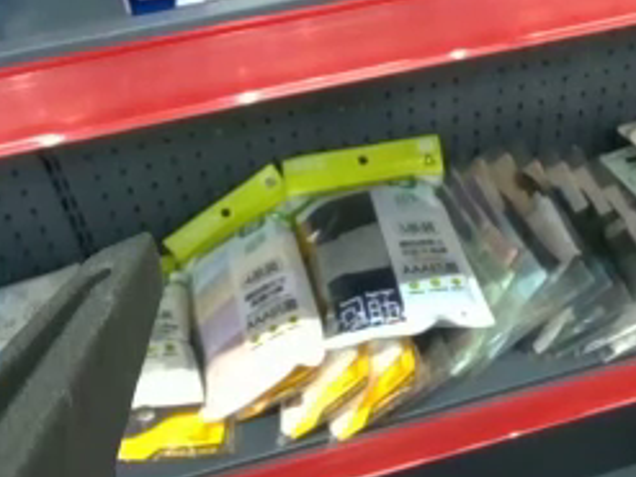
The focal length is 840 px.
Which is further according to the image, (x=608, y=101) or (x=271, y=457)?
(x=608, y=101)

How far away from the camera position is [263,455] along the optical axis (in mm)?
730

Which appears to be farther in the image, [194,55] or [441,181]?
[441,181]

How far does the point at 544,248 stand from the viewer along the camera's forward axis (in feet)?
2.623

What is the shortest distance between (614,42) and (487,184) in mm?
200

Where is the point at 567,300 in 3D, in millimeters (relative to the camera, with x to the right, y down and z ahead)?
(224, 56, 752)

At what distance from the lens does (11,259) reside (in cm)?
87.8

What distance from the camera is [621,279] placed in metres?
0.757

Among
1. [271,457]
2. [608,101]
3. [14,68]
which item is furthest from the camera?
[608,101]

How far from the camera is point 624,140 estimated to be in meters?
0.955

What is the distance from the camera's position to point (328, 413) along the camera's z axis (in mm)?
733

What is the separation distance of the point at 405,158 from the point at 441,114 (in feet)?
0.292

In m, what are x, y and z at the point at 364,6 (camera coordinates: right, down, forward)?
(0.024, -0.118, 0.448)

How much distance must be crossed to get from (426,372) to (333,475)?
12.0 centimetres

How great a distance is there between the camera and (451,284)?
0.717 metres

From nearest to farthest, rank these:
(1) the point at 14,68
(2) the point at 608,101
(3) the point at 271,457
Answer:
1. (1) the point at 14,68
2. (3) the point at 271,457
3. (2) the point at 608,101

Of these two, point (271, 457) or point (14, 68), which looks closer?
point (14, 68)

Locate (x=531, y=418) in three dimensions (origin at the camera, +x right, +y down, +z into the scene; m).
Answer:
(0.190, 0.161, 0.742)

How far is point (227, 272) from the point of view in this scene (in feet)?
2.633

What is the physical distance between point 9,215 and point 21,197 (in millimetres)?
24

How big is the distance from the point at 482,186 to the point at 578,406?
24.3cm

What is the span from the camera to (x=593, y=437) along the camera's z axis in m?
1.094

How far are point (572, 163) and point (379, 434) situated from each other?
1.259 ft
